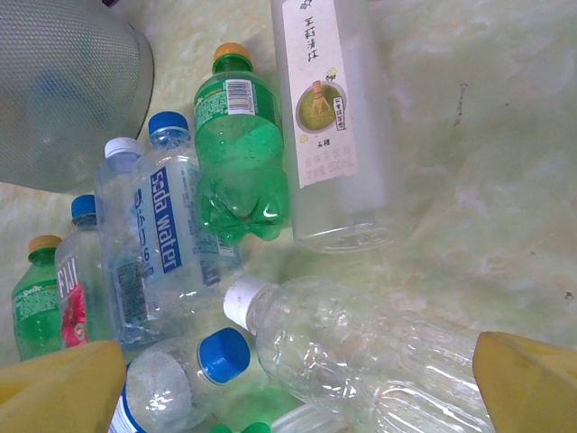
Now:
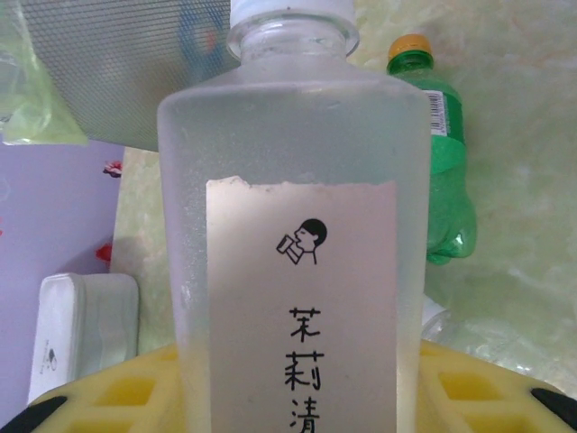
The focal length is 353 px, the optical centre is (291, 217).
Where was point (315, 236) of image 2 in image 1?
moved
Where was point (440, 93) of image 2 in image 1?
[249, 81]
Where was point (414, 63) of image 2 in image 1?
[232, 65]
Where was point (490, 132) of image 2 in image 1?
hidden
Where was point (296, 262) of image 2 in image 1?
out of view
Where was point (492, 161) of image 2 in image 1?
hidden
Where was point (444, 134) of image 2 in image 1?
[252, 114]
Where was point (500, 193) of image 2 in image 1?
hidden
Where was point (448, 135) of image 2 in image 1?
[256, 114]
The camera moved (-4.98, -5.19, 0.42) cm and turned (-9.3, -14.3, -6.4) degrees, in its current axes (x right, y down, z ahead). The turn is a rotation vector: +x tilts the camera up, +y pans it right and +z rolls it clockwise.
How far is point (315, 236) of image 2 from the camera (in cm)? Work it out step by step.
Match in image 1: it moved, so can't triangulate
Estimated depth ≈ 5.8 cm
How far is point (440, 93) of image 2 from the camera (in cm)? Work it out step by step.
Match in image 1: (249, 81)
Lens distortion: small
Corrected for the turn = (249, 81) rotated by (9.3, 14.3, 6.4) degrees = (358, 10)
Disparity in y = 10 - 93 = -83 px
Pixels from centre = 10 - 217 = -207 px
Depth = (focal length × move down - pixels from centre × move ahead) / disparity = (353 × (-5.19) - (-207) × 0.42) / (-83) = (-1832.07 - (-86.94)) / (-83) = -1745.13 / (-83) = 21.0 cm
